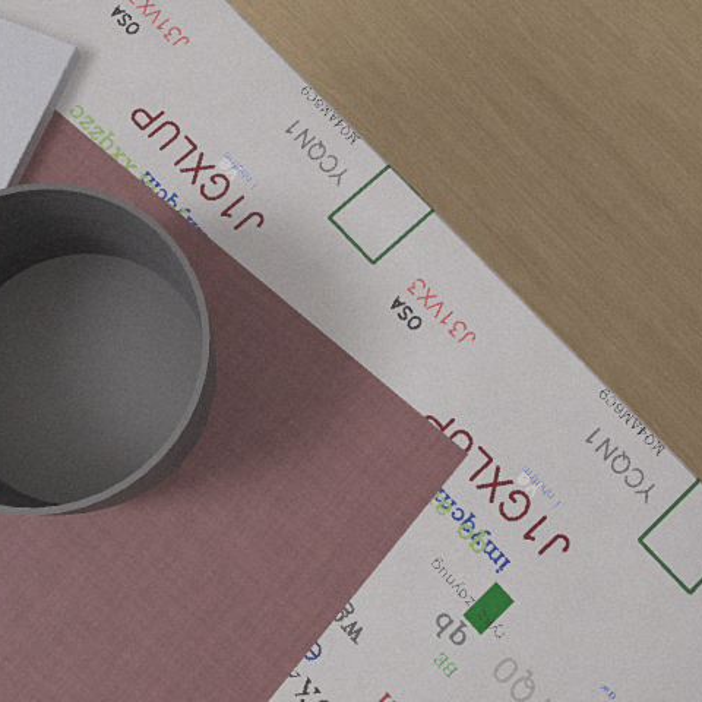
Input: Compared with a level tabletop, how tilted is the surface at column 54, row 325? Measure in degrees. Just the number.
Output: 0
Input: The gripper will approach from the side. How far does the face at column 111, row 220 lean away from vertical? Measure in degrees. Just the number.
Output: 1
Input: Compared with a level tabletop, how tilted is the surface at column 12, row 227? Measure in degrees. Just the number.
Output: 89
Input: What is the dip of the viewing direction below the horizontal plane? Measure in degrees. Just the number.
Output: 78
